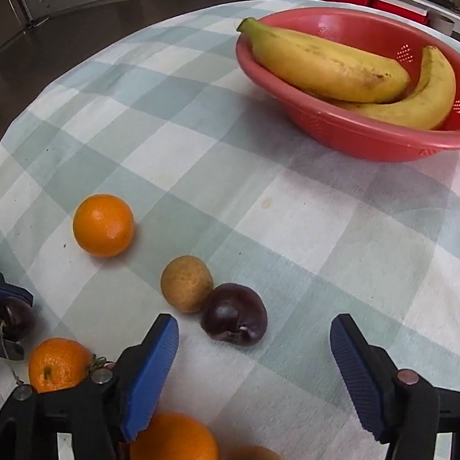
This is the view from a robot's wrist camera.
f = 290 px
Nearer to camera: the red bowl, or the dark fruit @ column 234, row 316?
the dark fruit
What width must the gripper clear to close on the dark fruit @ column 234, row 316?
2.9 cm
